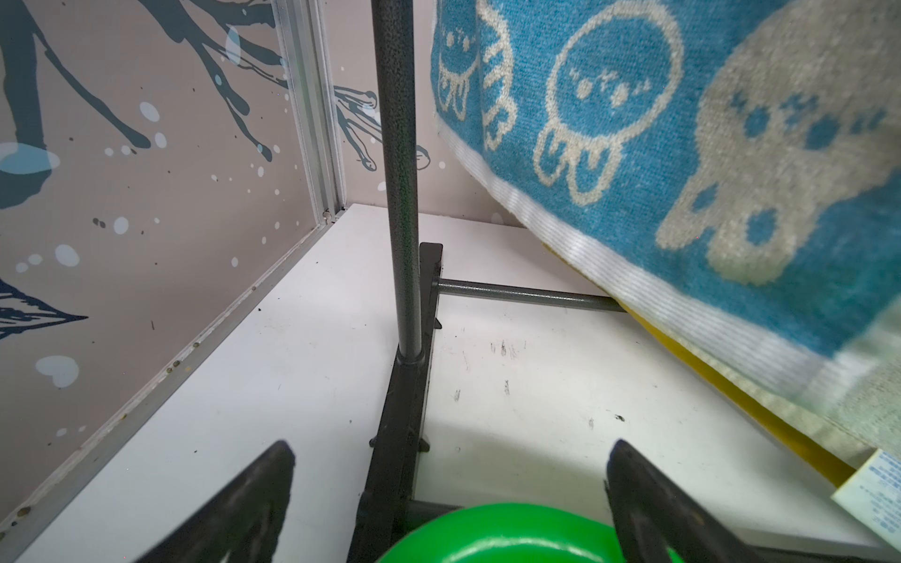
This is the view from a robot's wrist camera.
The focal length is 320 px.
In the image, the sideways direction toward the rack post located at (398, 171) for the gripper is left.
Horizontally in the image, the teal towel located at (682, 145) is, relative to the rack post located at (398, 171), to the right.
